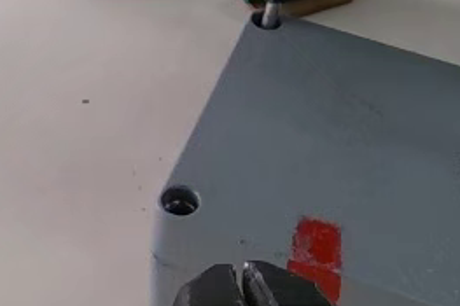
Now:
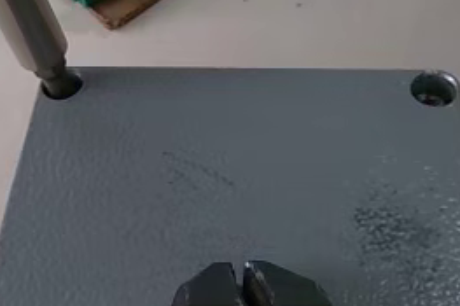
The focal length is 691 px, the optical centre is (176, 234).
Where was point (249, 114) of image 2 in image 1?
[401, 76]
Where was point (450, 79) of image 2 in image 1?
out of view
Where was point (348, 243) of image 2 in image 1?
[458, 173]
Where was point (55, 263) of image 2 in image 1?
[247, 125]
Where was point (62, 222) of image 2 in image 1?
[256, 102]
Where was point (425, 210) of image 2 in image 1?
out of view
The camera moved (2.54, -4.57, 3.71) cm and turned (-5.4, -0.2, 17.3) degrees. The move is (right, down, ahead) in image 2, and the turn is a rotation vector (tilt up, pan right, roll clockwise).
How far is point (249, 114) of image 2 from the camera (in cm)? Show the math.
Match in image 1: (401, 76)
Lens distortion: small
Without the rotation = (401, 76) rotated by (5.4, 0.2, -17.3) degrees = (342, -56)
Shift in y = -56 − 114 = -170 px
Pixels from centre = -56 − 234 = -290 px
Depth = (focal length × move down − pixels from centre × move ahead) / shift = (691 × (-4.57) − (-290) × 3.71) / (-170) = (-3157.87 − (-1075.9)) / (-170) = -2081.97 / (-170) = 12.2 cm
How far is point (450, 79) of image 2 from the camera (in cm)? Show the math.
Match in image 1: out of view, so can't triangulate
Depth ≈ 12.2 cm
